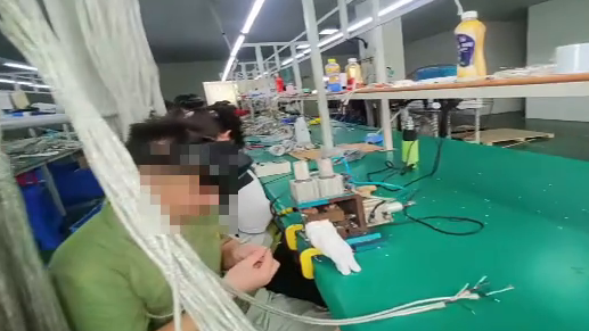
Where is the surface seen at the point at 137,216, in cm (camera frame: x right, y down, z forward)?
(-16.5, 7.2, 41.9)

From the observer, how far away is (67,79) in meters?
0.432

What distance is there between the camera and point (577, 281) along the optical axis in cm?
54.2

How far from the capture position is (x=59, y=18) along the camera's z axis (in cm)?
86.1

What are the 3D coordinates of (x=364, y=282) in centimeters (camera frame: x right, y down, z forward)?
(13.7, 29.1, 68.6)

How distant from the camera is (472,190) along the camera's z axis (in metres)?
1.053

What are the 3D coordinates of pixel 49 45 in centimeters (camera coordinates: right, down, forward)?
(-26.5, -17.7, 42.7)

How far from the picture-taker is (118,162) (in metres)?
0.430

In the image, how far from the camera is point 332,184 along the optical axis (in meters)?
0.792

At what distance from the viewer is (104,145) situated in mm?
434

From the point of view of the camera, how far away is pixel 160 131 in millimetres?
675

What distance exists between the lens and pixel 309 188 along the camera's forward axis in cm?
78.3
